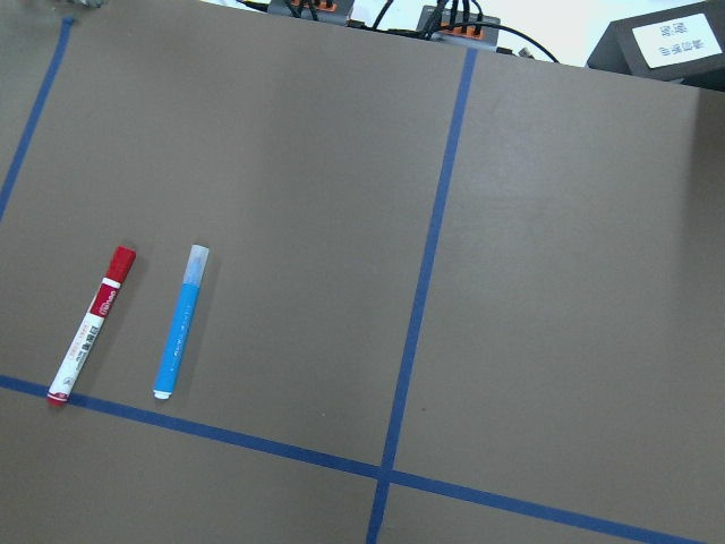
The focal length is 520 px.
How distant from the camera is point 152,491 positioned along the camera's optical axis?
41.8 cm

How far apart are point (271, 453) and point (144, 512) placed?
0.11m

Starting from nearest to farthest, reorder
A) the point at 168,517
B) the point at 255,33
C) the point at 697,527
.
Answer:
the point at 697,527
the point at 168,517
the point at 255,33

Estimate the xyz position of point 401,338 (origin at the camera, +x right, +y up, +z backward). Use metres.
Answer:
(0.031, -0.054, -0.417)

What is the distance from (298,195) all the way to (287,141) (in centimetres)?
5.4

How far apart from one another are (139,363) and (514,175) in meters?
0.35

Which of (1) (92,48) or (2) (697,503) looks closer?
(2) (697,503)

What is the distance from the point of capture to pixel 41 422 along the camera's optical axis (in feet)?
1.46

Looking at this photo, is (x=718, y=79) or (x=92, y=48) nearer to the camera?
(x=718, y=79)

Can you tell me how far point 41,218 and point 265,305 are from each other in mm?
241

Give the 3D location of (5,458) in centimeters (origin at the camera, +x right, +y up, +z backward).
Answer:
(-30.4, -16.0, -44.2)

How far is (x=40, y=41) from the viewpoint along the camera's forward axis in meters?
0.54

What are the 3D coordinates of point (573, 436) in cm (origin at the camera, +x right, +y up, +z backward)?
(15.5, -12.2, -38.3)

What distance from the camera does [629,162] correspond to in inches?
16.67

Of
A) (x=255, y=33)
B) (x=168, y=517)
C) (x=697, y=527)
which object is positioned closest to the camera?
(x=697, y=527)

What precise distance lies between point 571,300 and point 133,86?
0.45 meters

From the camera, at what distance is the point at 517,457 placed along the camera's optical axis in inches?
15.18

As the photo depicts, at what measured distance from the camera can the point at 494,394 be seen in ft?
1.30

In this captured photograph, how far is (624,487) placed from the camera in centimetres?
37.1

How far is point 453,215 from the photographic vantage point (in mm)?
434

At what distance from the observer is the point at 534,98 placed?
1.470ft

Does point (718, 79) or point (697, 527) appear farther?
point (718, 79)

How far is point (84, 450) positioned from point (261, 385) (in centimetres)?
15.9
